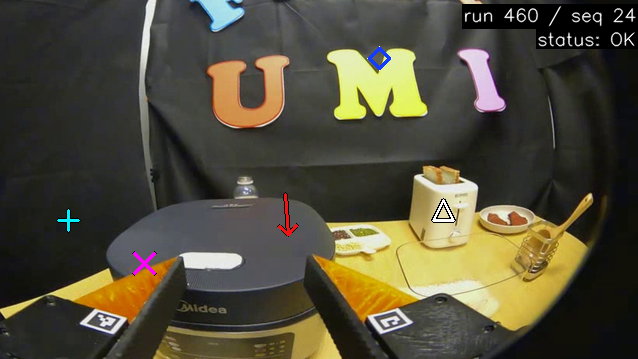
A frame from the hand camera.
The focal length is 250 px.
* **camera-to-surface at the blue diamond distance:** 32.2 inches
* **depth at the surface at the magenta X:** 5.6 inches
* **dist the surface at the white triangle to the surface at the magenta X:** 21.7 inches
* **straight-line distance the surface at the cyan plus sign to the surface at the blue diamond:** 52.9 inches
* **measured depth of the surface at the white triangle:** 20.1 inches
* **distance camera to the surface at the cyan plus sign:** 20.6 inches
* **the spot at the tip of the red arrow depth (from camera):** 8.9 inches
